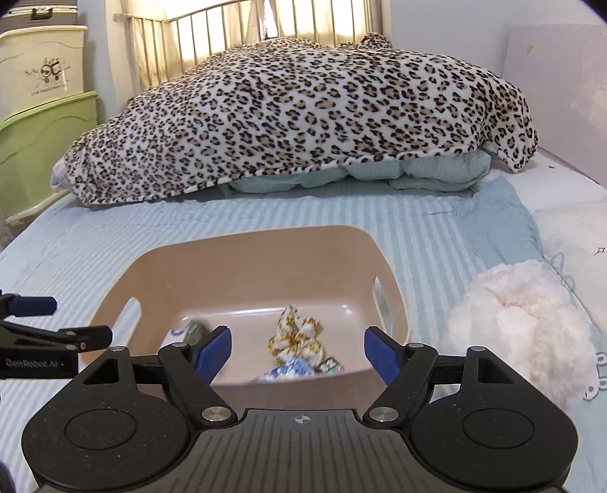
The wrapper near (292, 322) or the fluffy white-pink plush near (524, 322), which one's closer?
the fluffy white-pink plush
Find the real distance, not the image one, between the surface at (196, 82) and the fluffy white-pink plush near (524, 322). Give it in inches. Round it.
approximately 35 inches
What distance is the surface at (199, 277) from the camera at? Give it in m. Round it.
approximately 0.37 meters
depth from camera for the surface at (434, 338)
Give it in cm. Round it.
approximately 31 centimeters
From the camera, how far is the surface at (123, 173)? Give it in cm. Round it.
approximately 70 centimeters
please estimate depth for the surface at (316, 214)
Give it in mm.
approximately 599 millimeters
